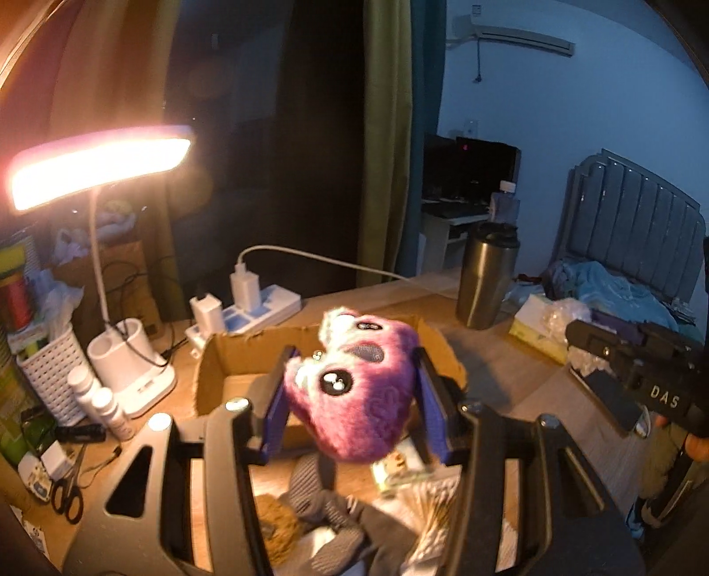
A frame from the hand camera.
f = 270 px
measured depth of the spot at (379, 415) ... 8 centimeters.
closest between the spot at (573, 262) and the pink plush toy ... The pink plush toy.
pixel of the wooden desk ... (501, 368)
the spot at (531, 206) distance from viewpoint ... 163 centimeters.
